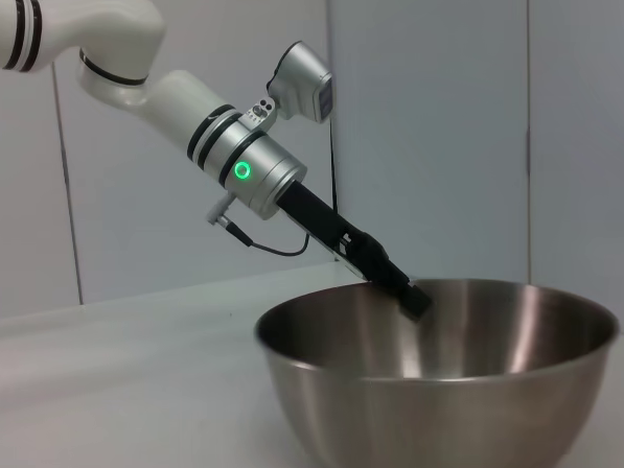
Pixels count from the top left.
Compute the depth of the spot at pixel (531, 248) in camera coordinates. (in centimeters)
Approximately 71.3 centimeters
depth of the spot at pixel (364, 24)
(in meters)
Approximately 0.945 meters
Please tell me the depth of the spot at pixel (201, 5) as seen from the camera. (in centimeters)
Approximately 91.0 centimeters
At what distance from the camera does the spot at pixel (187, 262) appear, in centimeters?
Approximately 93.5 centimeters
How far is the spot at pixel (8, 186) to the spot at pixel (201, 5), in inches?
Approximately 14.3 inches
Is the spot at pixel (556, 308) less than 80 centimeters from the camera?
Yes
